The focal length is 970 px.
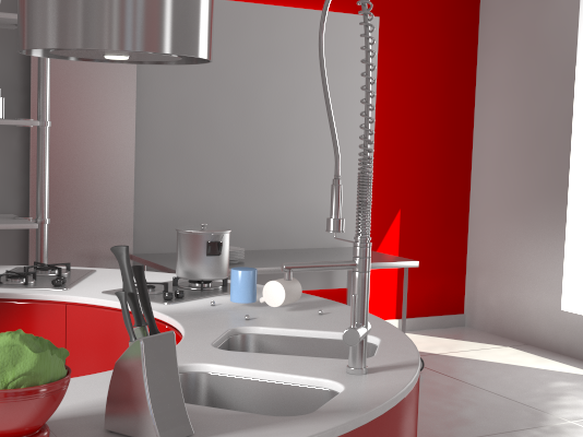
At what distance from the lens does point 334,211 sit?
2269 mm

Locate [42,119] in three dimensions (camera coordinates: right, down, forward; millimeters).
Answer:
(-1293, -512, 5034)

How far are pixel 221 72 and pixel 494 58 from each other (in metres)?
2.25

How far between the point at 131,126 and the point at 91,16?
2623 millimetres

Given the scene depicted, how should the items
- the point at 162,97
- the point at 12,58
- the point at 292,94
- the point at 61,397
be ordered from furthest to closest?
the point at 292,94
the point at 162,97
the point at 12,58
the point at 61,397

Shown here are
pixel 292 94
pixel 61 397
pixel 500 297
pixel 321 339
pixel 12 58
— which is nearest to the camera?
pixel 61 397

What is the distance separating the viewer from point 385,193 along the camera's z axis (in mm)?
6918

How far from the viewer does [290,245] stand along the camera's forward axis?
623 centimetres

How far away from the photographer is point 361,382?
6.95ft

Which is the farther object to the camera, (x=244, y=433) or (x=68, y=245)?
(x=68, y=245)

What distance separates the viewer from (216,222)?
596 centimetres

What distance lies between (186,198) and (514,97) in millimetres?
2552

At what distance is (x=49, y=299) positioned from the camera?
3090mm

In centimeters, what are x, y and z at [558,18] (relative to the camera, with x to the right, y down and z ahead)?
(179, -134, 648)

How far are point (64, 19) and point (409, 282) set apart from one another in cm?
455

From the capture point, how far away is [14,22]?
4.85 meters

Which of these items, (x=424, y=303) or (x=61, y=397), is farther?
(x=424, y=303)

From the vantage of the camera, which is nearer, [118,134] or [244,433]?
[244,433]

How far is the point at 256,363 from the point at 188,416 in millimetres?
550

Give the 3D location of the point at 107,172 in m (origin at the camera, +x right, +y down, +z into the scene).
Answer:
(-1.04, -0.26, 5.51)

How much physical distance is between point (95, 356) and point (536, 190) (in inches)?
171

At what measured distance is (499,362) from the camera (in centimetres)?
621

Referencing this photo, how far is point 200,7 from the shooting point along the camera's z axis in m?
3.13
